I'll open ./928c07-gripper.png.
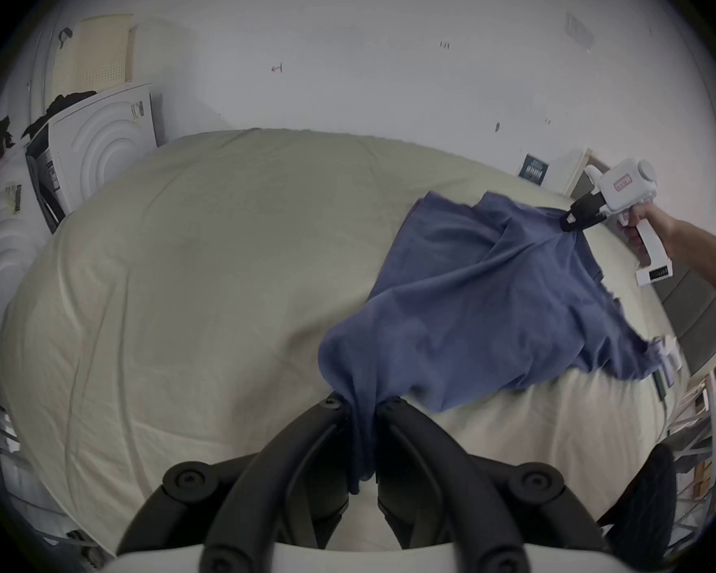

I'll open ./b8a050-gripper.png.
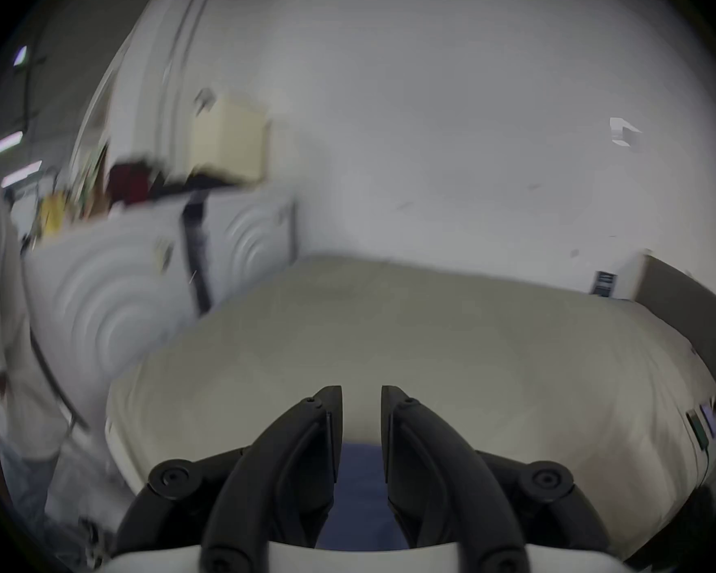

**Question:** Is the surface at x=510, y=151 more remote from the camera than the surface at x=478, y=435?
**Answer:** yes

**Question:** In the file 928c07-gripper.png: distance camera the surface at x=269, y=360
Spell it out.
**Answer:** nineteen centimetres

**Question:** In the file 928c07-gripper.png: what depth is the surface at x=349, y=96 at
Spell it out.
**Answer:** seventy-two centimetres

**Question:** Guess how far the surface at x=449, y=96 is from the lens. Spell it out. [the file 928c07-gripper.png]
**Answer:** sixty-nine centimetres

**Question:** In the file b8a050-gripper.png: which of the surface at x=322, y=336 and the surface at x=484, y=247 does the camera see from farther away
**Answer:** the surface at x=484, y=247

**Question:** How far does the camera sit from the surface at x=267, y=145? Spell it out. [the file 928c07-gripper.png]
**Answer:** fifty-six centimetres

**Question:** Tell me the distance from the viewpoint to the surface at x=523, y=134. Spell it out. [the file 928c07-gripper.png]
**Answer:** seventy-five centimetres

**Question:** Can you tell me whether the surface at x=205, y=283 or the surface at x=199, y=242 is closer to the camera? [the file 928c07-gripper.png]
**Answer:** the surface at x=205, y=283

